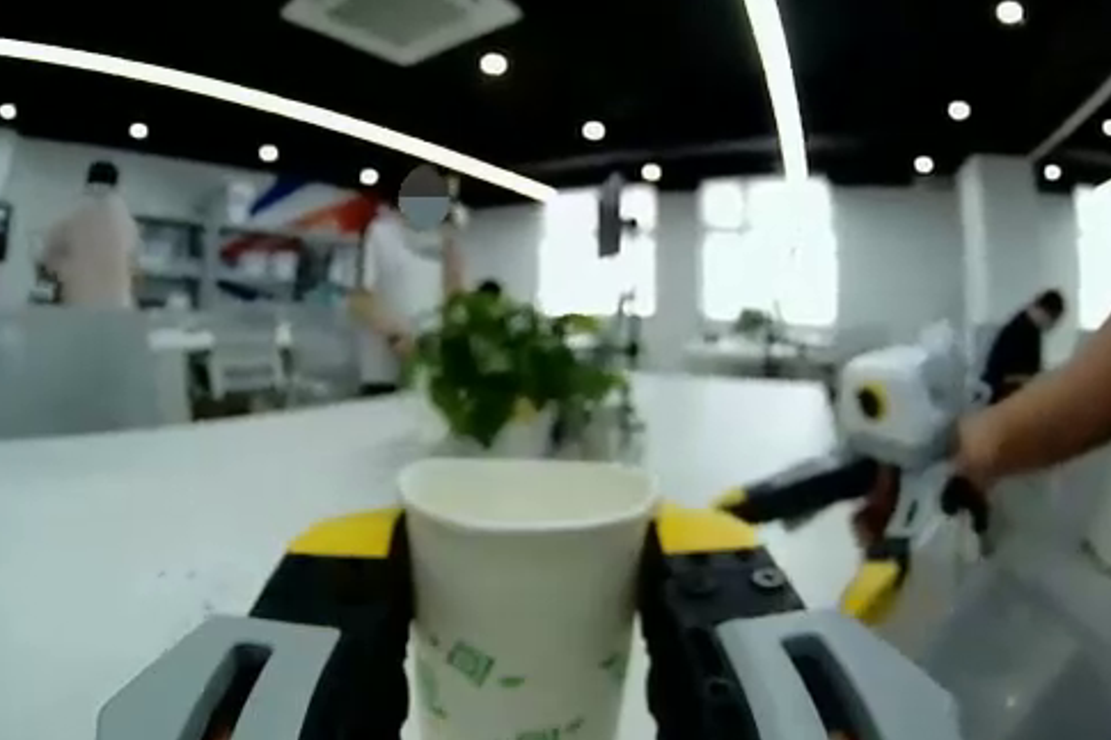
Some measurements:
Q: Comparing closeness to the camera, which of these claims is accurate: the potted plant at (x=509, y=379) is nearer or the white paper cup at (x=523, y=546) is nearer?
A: the white paper cup is nearer
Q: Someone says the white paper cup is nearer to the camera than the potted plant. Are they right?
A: yes
